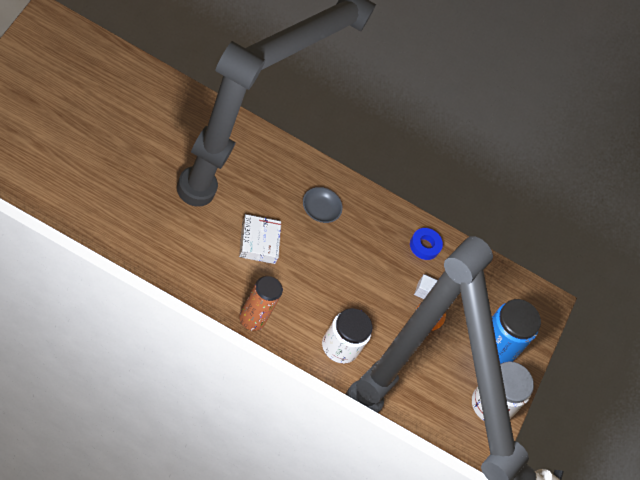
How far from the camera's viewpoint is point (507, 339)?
3.106 metres

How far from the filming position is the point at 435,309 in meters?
2.689

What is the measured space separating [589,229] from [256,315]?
172.8 cm

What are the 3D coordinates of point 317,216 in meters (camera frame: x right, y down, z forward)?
(-0.005, -0.048, 3.241)

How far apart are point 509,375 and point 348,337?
1.046 ft

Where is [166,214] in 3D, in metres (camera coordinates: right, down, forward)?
(-0.302, -0.050, 3.147)

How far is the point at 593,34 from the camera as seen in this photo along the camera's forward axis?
15.989 feet

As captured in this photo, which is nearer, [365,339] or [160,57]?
[365,339]

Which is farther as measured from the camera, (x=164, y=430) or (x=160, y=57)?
(x=160, y=57)

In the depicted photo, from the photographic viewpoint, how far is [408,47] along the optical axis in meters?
4.639

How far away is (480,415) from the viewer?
3.107m

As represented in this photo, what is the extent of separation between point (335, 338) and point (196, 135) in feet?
1.770

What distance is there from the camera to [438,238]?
3280 mm

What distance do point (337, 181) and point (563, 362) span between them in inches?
47.64

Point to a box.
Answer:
[260, 239]

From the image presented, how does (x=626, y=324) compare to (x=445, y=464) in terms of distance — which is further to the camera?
(x=626, y=324)

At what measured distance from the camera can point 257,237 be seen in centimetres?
314.7

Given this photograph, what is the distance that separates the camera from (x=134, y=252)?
10.120 feet
